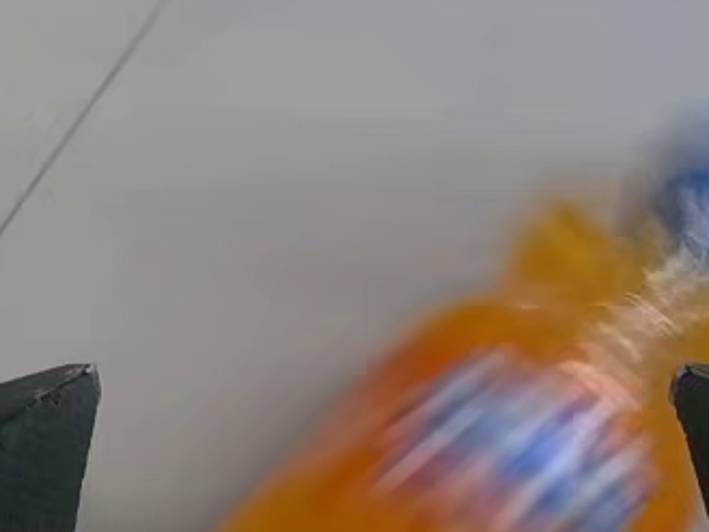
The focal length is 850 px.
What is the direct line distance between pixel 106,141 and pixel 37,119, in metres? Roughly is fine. 0.02 m
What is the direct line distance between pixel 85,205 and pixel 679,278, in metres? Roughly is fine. 0.14 m
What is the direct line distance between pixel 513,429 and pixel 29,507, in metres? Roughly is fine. 0.08 m
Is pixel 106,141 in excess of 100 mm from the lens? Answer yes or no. yes
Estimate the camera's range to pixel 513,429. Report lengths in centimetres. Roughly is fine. 14 cm
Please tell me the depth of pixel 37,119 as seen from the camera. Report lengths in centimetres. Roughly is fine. 23 cm
